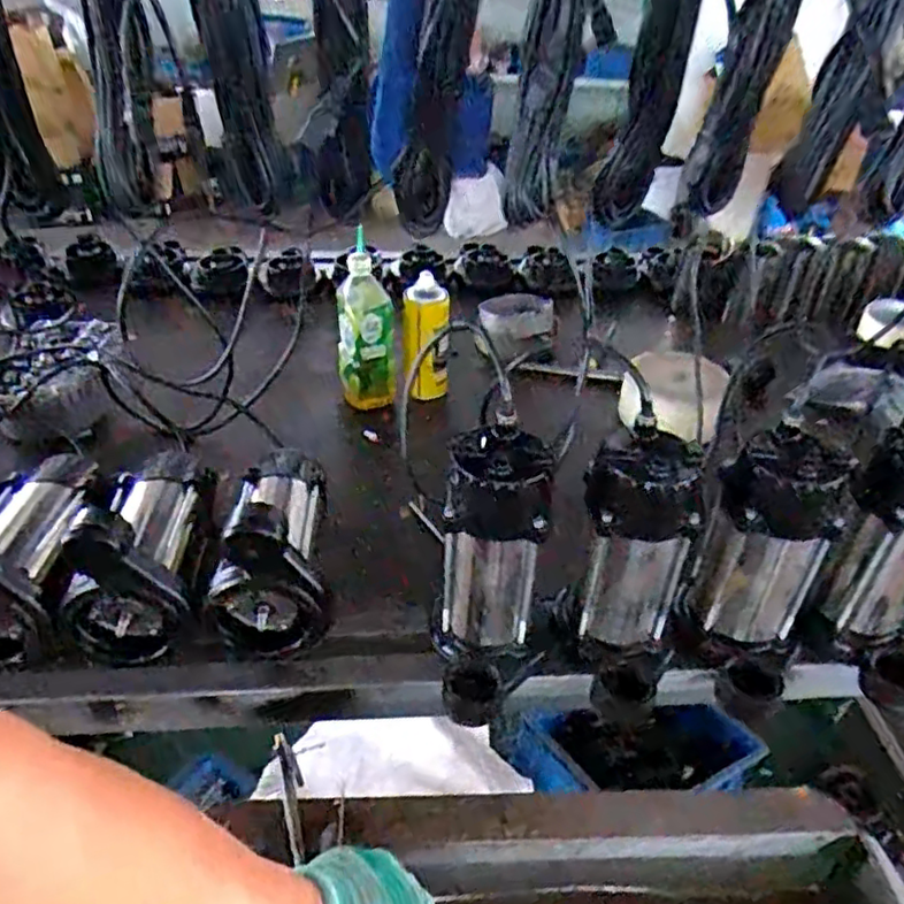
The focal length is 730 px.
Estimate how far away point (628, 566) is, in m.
0.625
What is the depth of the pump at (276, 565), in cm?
75.4
